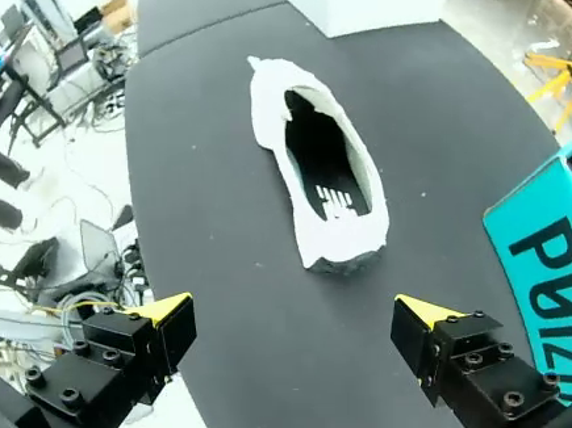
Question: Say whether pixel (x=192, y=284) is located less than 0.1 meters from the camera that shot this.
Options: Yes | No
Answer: No

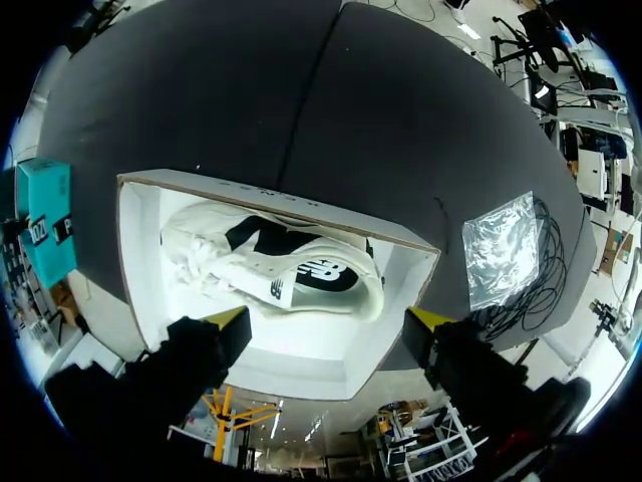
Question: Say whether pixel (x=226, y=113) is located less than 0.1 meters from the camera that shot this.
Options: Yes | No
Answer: No

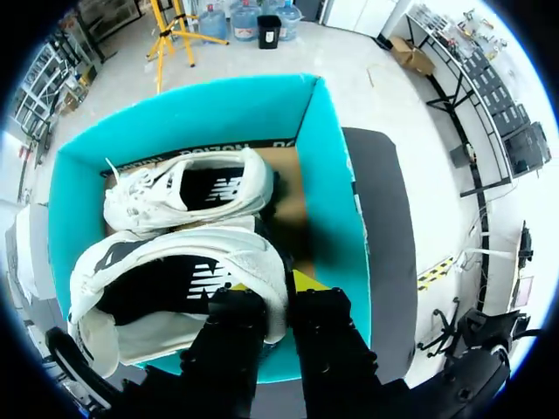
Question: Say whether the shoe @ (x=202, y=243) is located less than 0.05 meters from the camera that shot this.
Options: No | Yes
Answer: No

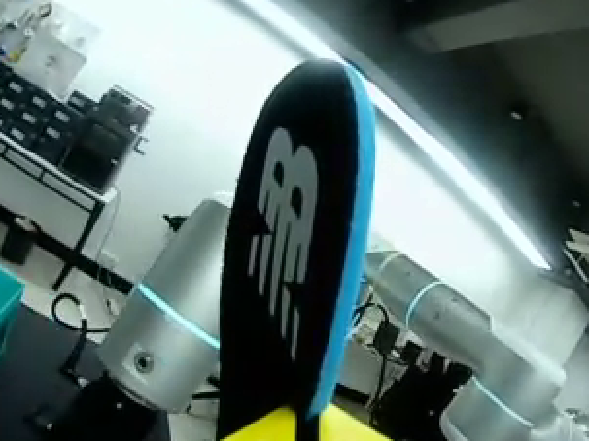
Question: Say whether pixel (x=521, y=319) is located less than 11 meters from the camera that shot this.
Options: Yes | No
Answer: Yes

